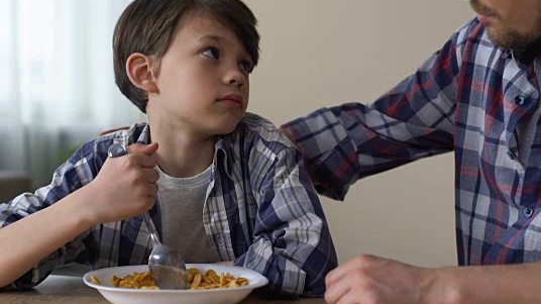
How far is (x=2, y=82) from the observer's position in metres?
3.27

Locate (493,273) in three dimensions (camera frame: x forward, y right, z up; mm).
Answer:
(1077, 272, -148)

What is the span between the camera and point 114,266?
149cm

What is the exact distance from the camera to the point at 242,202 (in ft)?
4.88

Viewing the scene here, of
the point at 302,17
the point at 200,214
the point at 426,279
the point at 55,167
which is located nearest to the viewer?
the point at 426,279

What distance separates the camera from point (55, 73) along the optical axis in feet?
11.7

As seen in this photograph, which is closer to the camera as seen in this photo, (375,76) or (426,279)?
(426,279)

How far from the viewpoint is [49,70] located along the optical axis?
11.6 ft

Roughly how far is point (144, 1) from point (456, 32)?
582 mm

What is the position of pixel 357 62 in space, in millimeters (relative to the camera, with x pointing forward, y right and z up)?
(4186, 415, 427)

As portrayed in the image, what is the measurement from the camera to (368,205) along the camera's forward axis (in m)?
4.22

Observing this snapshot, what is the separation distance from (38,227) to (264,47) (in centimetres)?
306

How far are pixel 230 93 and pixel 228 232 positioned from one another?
234mm

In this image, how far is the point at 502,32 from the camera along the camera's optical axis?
1.40 metres

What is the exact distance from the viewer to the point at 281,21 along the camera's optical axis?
425cm

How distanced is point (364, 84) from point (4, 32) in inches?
67.0

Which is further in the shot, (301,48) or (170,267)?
(301,48)

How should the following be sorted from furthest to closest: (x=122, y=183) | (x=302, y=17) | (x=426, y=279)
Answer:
(x=302, y=17)
(x=122, y=183)
(x=426, y=279)

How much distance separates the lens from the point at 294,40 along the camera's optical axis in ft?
14.0

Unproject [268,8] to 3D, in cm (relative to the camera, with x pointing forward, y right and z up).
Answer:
(425, -1, 69)

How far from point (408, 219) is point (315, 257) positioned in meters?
2.91

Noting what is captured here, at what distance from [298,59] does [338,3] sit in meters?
0.33
